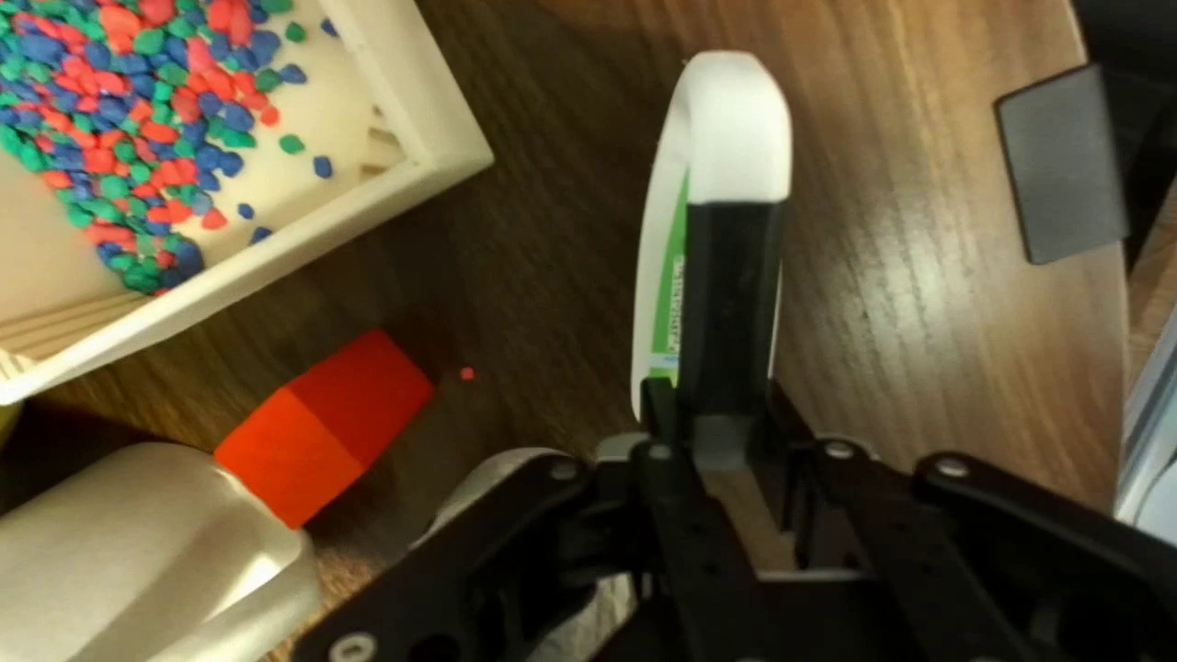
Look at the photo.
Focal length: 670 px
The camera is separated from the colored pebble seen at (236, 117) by 8 in.
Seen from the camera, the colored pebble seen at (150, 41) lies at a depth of 7 in.
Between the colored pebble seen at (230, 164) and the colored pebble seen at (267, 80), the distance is 1 in.
